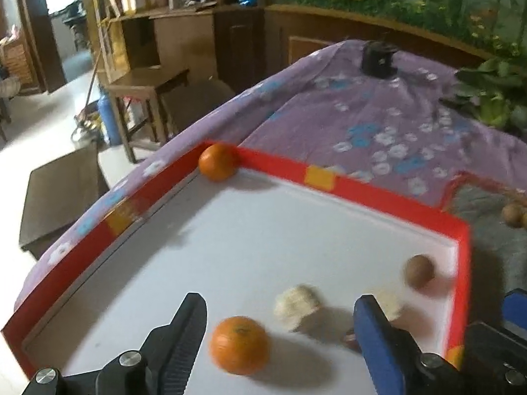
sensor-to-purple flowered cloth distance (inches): 14
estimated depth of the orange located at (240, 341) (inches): 6
